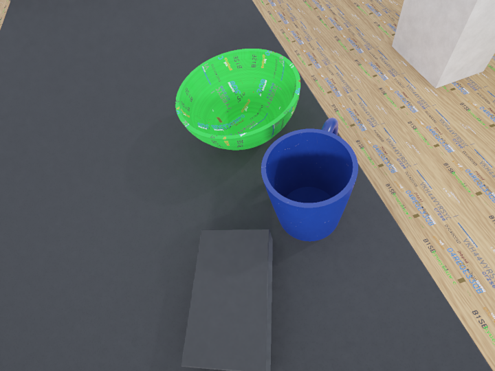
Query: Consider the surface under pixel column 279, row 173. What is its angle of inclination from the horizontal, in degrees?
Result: 86°.
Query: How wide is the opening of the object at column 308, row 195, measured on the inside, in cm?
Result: 6.5 centimeters.
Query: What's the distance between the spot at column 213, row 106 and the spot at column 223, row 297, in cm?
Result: 23.2 centimeters.
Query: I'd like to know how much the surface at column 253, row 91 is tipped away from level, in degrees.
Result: 50°.
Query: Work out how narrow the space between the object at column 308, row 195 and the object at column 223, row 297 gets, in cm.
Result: 1.3 centimeters.
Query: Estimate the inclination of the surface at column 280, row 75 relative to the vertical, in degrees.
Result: 22°.
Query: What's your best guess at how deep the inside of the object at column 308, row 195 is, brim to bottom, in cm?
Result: 8.1 centimeters.
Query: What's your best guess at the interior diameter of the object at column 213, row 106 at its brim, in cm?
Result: 12.9 centimeters.
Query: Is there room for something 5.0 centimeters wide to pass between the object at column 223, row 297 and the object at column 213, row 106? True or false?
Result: True.
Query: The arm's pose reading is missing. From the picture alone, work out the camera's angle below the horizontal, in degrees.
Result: 58°.
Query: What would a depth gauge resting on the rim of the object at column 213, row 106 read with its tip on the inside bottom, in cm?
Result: 6.3 centimeters.
